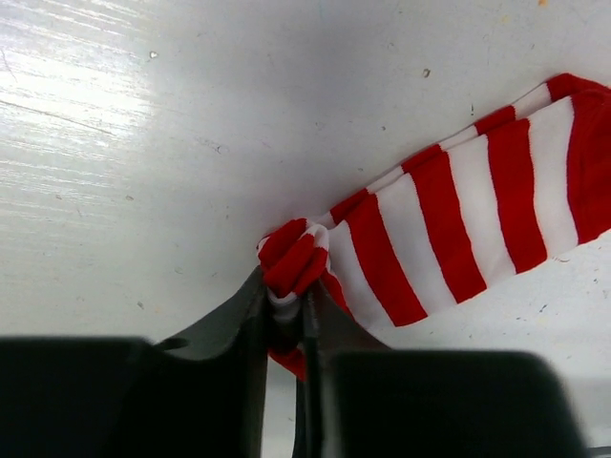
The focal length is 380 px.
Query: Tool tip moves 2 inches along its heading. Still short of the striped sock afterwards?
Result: no
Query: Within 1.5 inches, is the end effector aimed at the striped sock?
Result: no
